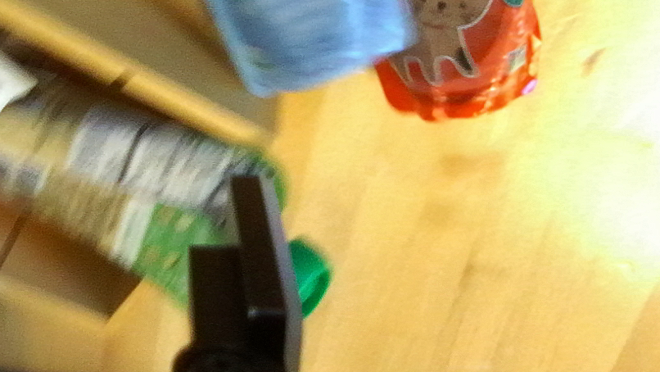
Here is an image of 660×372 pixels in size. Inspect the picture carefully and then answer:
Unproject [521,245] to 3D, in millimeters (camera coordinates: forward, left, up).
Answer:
(430, -87, -27)

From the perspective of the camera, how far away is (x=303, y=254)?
332 mm

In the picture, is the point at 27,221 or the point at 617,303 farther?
the point at 617,303

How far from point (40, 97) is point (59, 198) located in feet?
0.14

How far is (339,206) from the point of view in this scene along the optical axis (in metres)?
0.42

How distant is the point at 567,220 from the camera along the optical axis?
42.3 cm

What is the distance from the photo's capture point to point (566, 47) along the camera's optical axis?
1.246ft

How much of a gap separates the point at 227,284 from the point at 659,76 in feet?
1.00

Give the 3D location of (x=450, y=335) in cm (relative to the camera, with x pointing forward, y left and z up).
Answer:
(45.8, -5.8, -7.5)

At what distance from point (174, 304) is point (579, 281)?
19.8 centimetres

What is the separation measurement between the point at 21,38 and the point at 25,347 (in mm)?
199

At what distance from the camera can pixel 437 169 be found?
0.41m

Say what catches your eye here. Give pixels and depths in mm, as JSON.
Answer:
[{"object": "red cat-print pouch", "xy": [460, 2], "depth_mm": 322}]

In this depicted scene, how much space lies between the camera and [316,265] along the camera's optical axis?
333mm

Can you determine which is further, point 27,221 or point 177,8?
point 27,221

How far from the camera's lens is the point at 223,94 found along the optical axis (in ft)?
1.11

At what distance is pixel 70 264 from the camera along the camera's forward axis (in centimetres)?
39.2

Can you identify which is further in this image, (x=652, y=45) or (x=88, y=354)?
(x=88, y=354)
